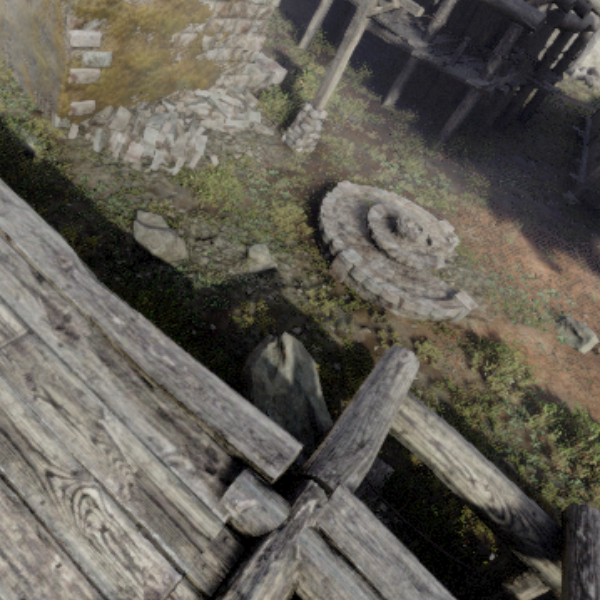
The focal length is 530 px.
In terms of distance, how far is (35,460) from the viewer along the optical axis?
3.48 metres

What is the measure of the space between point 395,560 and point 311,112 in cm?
1227

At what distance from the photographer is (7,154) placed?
10.1 m

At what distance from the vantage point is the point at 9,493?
3345 millimetres

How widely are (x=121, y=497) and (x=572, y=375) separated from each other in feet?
37.1

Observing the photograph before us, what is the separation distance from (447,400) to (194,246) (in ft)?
18.4

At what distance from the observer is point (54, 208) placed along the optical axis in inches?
388

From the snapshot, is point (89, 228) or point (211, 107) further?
point (211, 107)

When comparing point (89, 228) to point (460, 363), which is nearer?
point (89, 228)

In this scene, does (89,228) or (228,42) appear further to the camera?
(228,42)

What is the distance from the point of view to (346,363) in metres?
10.1

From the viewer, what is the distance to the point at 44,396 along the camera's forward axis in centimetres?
379

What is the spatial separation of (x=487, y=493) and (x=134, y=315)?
13.2ft

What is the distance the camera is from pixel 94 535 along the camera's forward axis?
3.39 meters

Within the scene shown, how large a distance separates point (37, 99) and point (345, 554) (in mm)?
12125

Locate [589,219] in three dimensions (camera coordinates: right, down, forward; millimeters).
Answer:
(9383, -2778, 18788)

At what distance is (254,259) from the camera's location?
10980mm

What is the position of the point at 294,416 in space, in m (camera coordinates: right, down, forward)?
(-0.13, 1.72, 8.40)

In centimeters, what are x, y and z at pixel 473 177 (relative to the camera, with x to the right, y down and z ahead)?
(550, -403, 1775)

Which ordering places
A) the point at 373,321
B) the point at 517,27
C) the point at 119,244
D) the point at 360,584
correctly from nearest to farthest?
1. the point at 360,584
2. the point at 119,244
3. the point at 373,321
4. the point at 517,27

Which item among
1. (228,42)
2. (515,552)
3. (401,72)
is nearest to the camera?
(515,552)

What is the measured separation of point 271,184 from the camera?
1320 cm

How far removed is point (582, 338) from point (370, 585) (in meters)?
11.0
